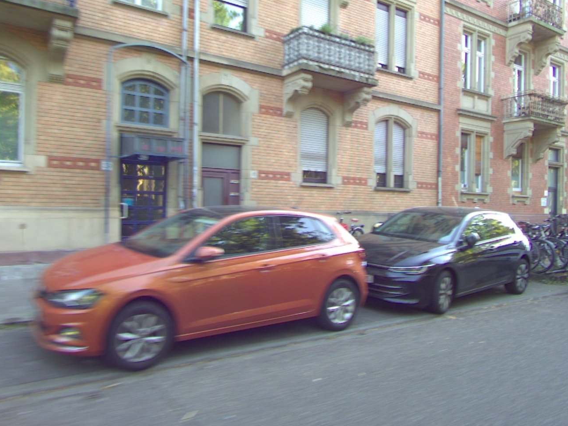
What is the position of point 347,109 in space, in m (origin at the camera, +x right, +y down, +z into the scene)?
(1.86, -2.94, 13.09)

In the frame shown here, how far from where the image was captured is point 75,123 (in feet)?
28.0

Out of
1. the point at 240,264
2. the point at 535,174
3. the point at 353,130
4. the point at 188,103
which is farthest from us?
the point at 535,174

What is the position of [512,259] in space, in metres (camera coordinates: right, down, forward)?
(4.09, 0.79, 8.39)

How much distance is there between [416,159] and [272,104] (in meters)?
6.14

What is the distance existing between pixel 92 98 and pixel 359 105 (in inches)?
315

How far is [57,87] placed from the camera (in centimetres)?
830

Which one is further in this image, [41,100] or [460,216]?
[41,100]

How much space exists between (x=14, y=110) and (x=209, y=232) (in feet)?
21.7

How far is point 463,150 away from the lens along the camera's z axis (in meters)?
17.3

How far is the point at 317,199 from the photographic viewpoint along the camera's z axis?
12.6m

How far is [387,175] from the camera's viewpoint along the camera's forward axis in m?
14.5

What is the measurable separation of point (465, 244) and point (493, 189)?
1243cm

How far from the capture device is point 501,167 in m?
18.5

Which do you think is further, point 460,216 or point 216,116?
point 216,116

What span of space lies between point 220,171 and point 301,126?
2.94m

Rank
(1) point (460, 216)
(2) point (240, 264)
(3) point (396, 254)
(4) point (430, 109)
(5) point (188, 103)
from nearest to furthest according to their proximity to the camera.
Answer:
1. (2) point (240, 264)
2. (3) point (396, 254)
3. (1) point (460, 216)
4. (5) point (188, 103)
5. (4) point (430, 109)

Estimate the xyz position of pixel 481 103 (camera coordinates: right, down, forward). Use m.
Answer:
(7.55, -4.09, 17.67)

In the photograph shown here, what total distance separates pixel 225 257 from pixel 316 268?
123cm

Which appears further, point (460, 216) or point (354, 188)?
point (354, 188)

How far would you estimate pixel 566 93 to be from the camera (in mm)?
21682

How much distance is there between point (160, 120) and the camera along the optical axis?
34.4 ft

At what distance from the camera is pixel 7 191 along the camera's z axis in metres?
7.79
